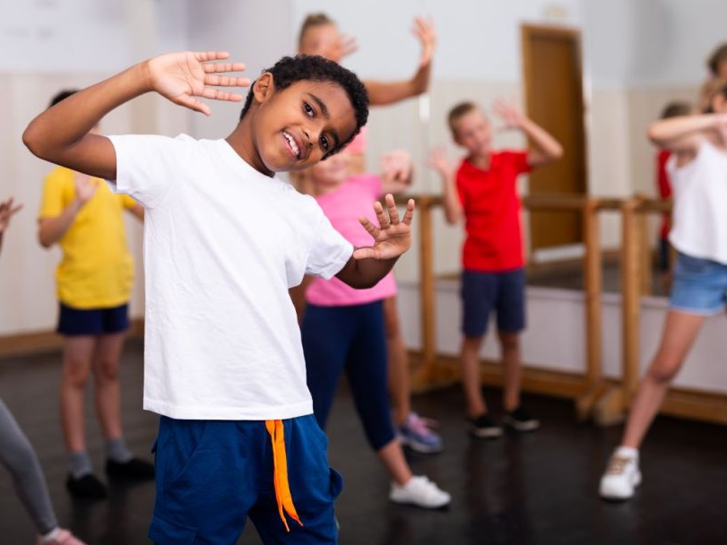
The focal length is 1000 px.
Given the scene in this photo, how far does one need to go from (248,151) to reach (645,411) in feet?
6.98

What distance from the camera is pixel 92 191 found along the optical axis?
10.1 feet

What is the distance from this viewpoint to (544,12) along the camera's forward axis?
676 centimetres

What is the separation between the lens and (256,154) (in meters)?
1.68

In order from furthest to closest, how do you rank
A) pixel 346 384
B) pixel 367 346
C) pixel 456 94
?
pixel 456 94, pixel 346 384, pixel 367 346

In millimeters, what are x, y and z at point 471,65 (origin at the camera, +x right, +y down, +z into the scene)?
(700, -1345, 6490)

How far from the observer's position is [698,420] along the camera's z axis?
4.21 meters

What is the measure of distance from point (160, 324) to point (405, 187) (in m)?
1.44

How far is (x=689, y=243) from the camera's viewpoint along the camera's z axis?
10.8 ft

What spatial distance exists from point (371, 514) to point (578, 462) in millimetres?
934

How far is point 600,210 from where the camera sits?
174 inches

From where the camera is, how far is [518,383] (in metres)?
4.25

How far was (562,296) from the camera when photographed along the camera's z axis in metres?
4.72

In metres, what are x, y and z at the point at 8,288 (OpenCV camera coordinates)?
(-2.27, 0.10, 6.36)

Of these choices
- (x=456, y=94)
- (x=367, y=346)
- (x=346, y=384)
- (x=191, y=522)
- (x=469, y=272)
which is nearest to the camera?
(x=191, y=522)

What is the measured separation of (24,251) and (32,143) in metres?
5.17

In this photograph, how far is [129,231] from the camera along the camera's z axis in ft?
22.1

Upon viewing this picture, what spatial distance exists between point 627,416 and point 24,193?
13.3 ft

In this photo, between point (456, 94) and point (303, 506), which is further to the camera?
point (456, 94)

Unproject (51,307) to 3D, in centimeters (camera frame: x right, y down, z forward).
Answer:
(-206, 23, 657)

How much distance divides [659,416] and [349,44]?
7.22 ft

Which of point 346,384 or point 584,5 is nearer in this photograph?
point 346,384
